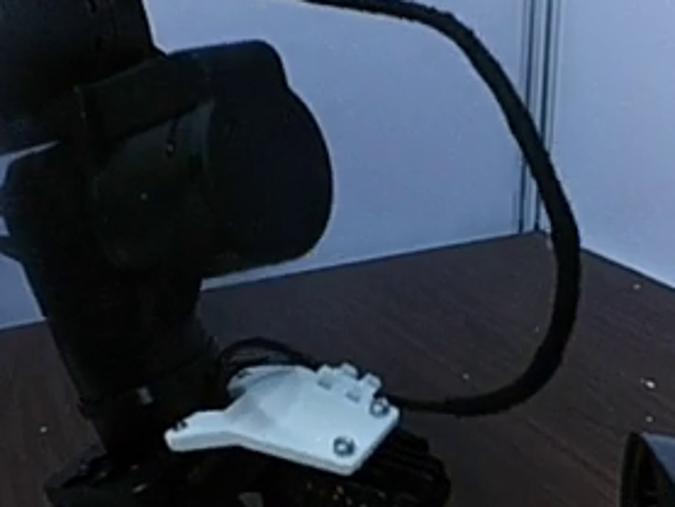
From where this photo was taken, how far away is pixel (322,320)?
About 28.8 in.
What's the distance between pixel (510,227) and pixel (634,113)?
About 9.6 in.
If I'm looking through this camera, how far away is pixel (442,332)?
About 27.6 in.
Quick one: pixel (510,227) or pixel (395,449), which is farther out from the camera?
Pixel (510,227).
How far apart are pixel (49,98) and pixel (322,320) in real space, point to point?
About 19.1 in.
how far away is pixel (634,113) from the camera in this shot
About 33.2 in.
